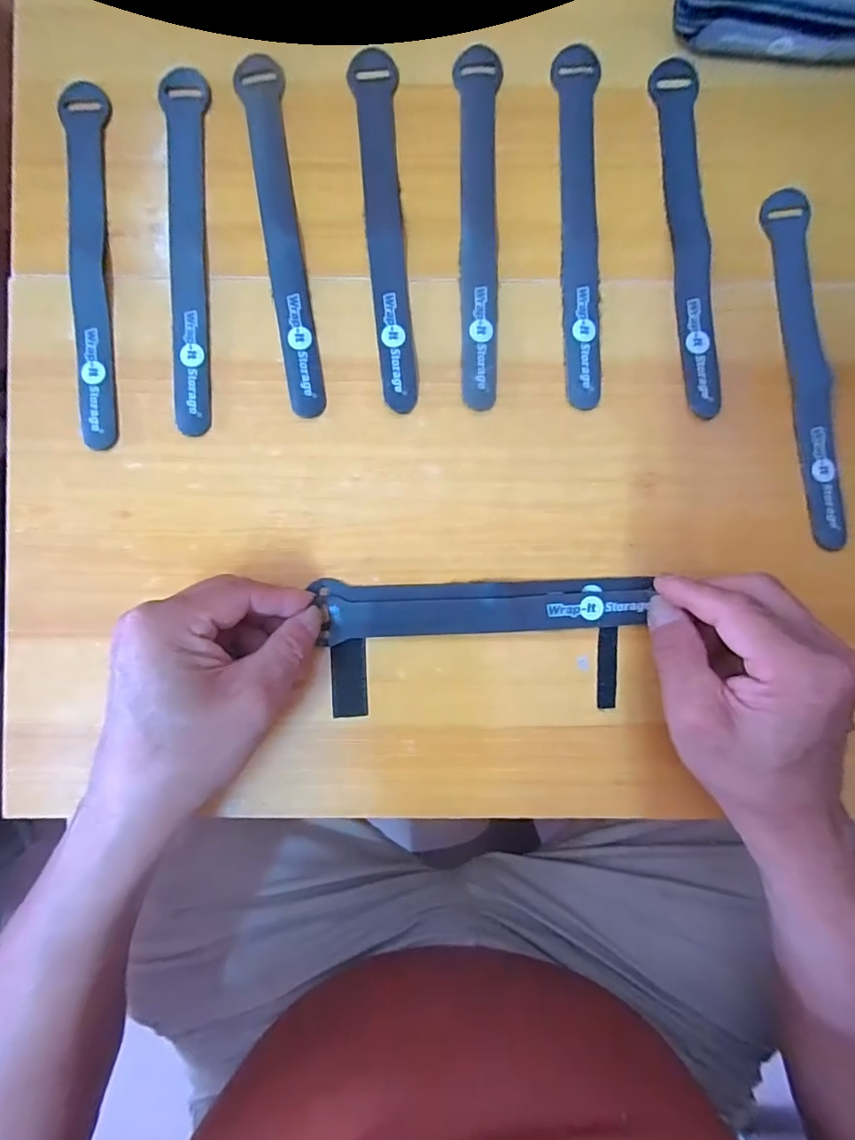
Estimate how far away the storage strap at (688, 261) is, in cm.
28.3
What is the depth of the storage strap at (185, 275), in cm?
28.2
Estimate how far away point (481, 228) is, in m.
0.281
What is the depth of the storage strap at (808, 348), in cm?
28.2
